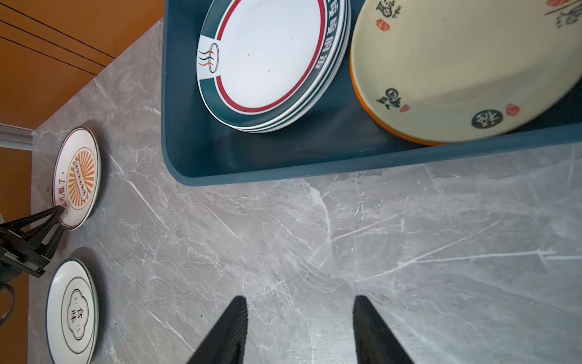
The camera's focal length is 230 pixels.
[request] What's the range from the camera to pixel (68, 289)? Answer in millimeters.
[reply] 458 millimeters
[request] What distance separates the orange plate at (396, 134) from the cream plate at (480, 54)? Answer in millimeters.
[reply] 79 millimeters
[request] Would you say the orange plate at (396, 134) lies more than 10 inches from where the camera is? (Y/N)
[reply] N
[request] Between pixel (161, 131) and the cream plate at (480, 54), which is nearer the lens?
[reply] The cream plate at (480, 54)
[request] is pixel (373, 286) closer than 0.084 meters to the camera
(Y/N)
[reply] N
